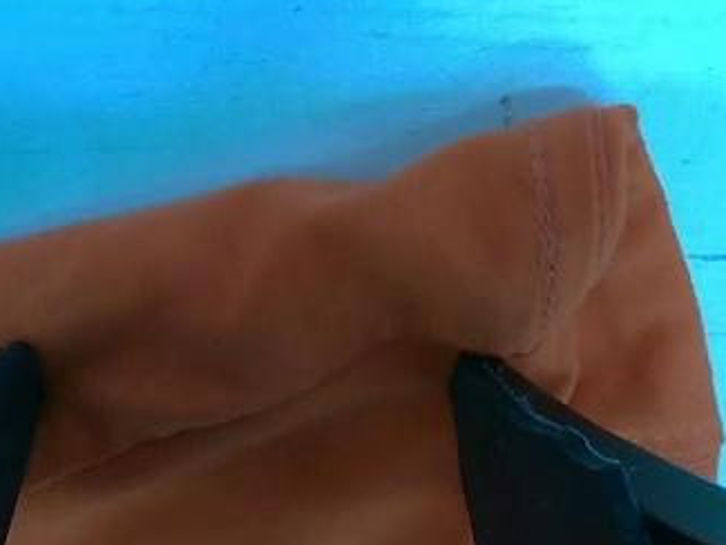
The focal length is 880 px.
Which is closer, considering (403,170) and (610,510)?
(610,510)

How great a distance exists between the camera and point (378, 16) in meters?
0.130

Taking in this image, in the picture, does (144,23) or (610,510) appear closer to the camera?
(610,510)

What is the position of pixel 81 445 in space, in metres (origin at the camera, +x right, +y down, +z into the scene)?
(-0.048, 0.029, 0.144)

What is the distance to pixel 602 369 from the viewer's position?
0.487 ft

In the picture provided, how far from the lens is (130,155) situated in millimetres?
134

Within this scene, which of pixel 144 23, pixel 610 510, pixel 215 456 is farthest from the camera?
pixel 215 456

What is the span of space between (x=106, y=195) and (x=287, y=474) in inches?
2.22

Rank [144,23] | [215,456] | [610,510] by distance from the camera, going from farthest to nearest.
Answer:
[215,456] > [144,23] > [610,510]

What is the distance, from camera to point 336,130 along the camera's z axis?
0.136 metres

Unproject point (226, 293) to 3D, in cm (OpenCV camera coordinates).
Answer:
(-2.1, 0.3, 13.4)

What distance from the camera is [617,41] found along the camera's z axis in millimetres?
135

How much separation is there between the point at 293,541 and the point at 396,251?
57 mm

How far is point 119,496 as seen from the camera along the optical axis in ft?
0.487

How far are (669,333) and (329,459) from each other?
0.060 metres

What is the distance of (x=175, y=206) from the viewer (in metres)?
0.135

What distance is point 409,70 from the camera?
0.438 ft

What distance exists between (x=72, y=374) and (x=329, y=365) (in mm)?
42

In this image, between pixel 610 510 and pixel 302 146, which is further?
pixel 302 146

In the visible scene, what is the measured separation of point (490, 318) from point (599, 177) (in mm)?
26

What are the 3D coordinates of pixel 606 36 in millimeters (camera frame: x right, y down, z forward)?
(36, -35, 135)

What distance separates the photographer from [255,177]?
0.137 m

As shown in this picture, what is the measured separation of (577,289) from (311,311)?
0.040m
